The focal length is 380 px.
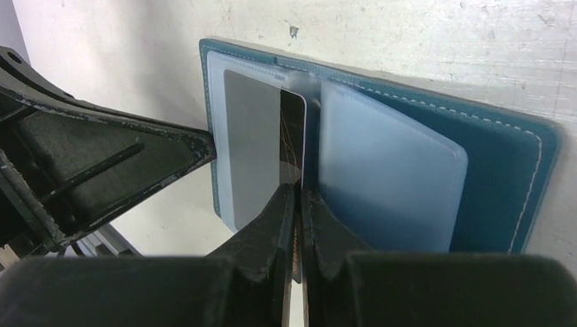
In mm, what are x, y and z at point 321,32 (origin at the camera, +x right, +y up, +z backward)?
(12, 47, -133)

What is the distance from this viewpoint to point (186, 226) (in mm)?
281

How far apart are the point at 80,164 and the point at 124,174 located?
0.066 feet

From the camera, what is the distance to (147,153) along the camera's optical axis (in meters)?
0.19

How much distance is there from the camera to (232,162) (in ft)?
0.61

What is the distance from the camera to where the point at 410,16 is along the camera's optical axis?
0.349ft

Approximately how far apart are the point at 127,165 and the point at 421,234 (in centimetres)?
14.1

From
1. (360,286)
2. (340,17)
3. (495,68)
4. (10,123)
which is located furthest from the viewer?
(10,123)

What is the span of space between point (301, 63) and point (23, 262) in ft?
0.40

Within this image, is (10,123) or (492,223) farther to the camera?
(10,123)

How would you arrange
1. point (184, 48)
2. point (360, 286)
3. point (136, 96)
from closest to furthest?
point (360, 286) < point (184, 48) < point (136, 96)

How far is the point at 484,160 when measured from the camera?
0.10 metres

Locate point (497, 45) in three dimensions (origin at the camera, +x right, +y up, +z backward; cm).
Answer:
(5.3, 3.0, -9.2)

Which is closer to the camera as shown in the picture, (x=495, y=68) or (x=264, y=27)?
(x=495, y=68)

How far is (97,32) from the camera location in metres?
0.30

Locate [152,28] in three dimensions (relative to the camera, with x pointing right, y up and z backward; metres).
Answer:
(-0.082, 0.082, -0.228)

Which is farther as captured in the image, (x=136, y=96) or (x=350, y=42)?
(x=136, y=96)

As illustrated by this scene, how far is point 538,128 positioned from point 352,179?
57mm

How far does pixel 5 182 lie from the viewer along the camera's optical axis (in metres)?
0.17

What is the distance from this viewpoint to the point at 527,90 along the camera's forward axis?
0.295ft

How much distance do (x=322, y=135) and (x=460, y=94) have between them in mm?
48

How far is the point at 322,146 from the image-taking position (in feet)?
0.44

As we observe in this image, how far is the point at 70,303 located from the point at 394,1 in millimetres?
109
